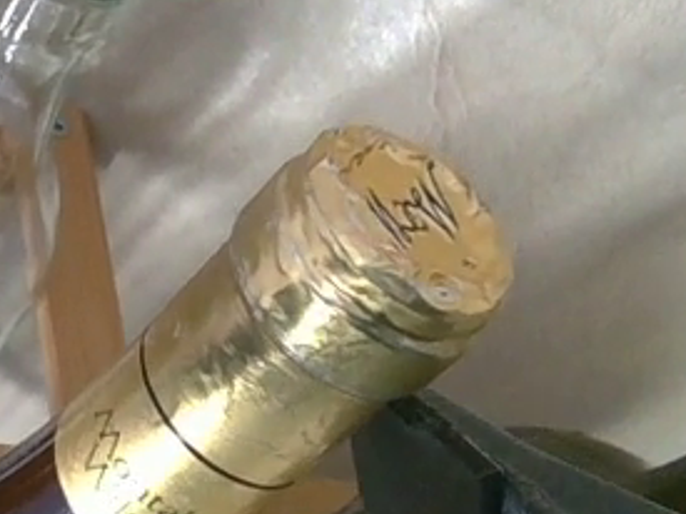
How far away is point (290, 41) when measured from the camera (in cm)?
26.5

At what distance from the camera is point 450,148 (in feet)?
0.863

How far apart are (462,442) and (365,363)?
1.3cm

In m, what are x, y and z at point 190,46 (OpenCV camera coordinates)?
(-0.039, -0.054, 0.276)

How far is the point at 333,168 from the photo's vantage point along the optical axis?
4.59 inches

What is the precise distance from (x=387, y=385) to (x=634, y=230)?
0.484 ft

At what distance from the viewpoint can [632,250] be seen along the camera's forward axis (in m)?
0.258

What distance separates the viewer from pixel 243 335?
12.1 cm

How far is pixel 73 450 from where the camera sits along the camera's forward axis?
0.470ft

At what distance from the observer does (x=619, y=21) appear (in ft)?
0.767

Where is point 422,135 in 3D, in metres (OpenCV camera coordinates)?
(0.017, -0.028, 0.264)

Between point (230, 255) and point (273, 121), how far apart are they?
15.9cm

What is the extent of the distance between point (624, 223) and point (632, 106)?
27 millimetres

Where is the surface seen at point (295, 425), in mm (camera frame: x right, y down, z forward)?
(-6, 19, 125)

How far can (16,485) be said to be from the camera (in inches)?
6.12

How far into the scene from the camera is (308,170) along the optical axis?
0.117 meters
